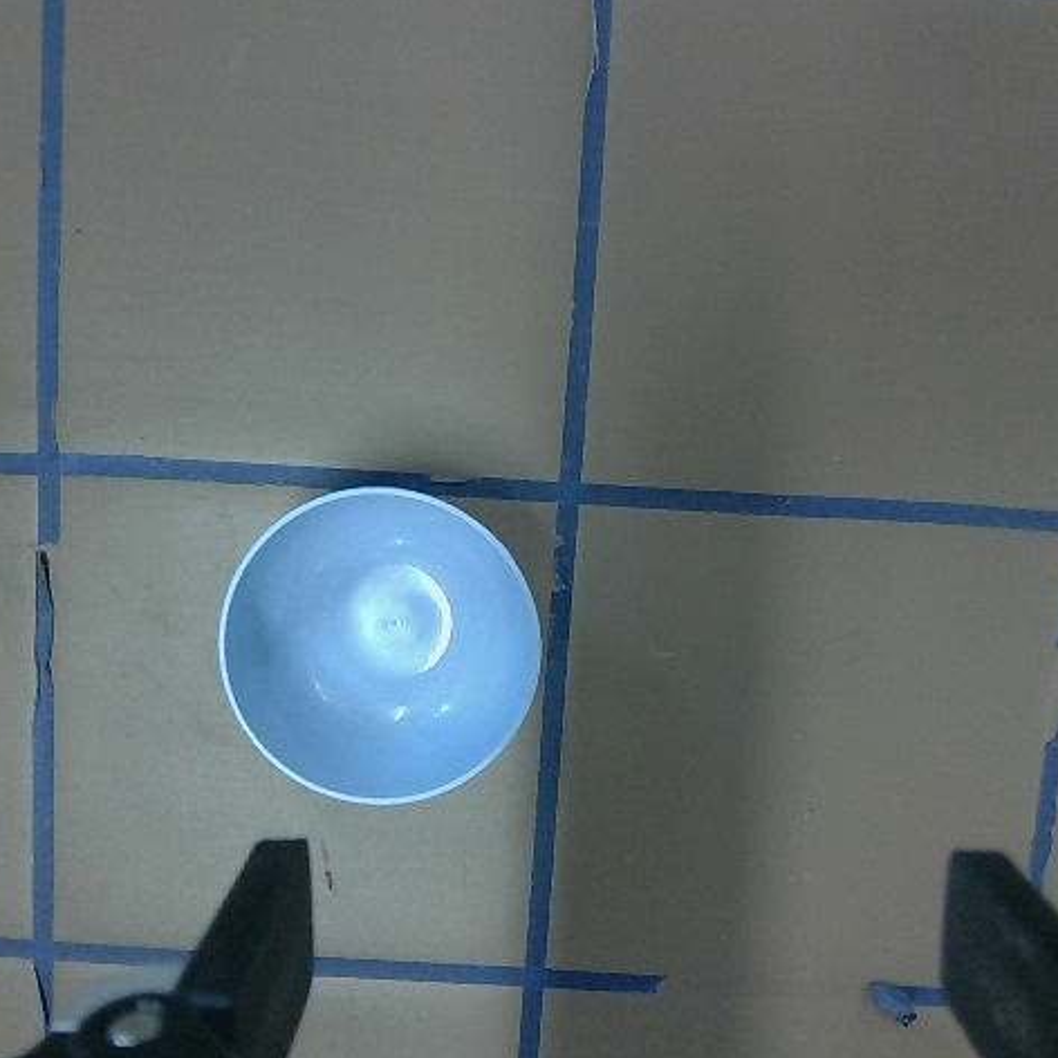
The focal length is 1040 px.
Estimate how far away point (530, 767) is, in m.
0.503
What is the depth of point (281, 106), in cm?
46.2
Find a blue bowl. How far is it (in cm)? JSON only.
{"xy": [379, 637], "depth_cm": 48.8}
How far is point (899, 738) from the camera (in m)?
0.497
